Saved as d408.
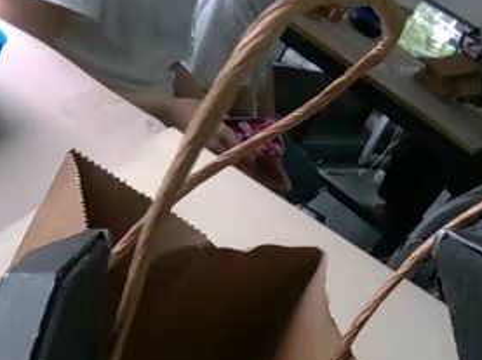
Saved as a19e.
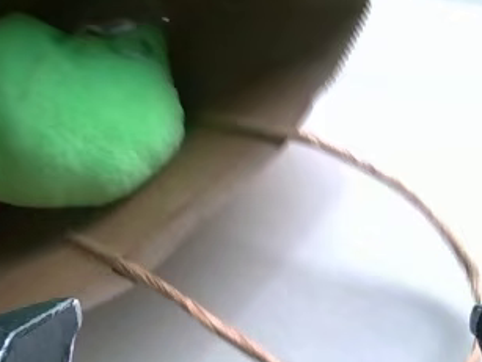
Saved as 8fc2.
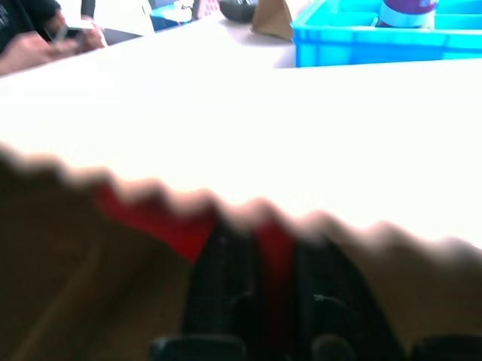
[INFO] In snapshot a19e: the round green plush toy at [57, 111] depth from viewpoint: 200 millimeters
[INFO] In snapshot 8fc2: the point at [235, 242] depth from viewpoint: 75 millimeters
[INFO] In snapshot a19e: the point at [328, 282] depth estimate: 195 millimeters
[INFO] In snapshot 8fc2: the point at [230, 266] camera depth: 68 millimeters
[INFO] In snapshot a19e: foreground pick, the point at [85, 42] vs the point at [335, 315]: the point at [335, 315]
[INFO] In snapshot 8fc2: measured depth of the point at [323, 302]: 65 millimeters
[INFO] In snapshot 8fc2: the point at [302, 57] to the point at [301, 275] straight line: 327 millimeters
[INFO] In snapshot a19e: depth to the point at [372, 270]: 192 millimeters
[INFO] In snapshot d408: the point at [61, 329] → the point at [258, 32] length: 67 millimeters
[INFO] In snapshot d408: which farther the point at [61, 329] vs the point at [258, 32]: the point at [258, 32]
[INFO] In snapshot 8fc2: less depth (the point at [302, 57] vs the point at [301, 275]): the point at [301, 275]
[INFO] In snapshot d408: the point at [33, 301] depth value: 73 millimeters
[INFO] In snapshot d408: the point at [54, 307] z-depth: 72 millimeters
